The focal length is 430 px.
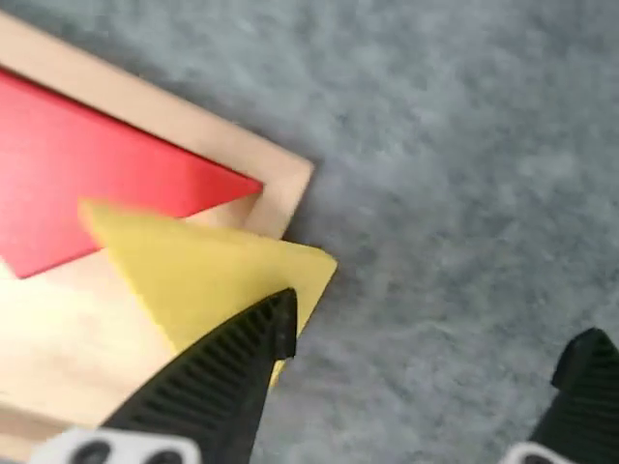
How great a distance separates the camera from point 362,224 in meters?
0.129

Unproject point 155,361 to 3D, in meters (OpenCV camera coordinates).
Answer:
(-0.051, 0.040, 0.137)

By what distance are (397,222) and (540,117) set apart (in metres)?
0.049

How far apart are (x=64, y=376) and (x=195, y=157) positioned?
84mm

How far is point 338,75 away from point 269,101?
0.063 feet

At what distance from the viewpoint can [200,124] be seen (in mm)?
109

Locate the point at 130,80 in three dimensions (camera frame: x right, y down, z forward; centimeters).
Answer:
(-4.5, -3.6, 10.5)

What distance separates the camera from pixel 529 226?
132mm

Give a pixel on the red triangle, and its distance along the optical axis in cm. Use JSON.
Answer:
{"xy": [88, 178], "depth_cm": 11.1}

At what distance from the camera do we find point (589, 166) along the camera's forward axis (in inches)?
5.04

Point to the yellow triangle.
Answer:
(208, 266)

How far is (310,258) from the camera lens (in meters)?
0.116

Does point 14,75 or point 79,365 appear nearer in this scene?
point 14,75

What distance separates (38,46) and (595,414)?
0.141 m

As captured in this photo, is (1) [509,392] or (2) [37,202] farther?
(1) [509,392]

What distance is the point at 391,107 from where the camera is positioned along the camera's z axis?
0.390ft

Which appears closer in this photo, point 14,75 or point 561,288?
point 14,75

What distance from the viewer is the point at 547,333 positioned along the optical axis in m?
0.145

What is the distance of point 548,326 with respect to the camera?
0.472 ft
